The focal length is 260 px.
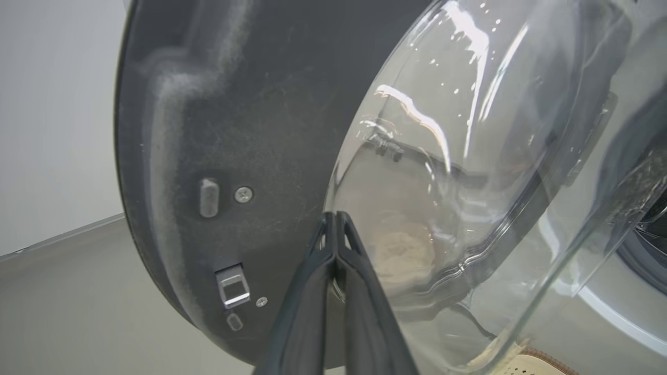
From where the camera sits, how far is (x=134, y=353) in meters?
0.474

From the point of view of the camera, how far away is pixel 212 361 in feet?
1.554

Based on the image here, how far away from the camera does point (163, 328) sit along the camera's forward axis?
51.2 cm

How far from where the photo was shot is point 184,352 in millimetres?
480

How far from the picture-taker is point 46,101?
50.1 cm

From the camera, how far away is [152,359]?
0.468m
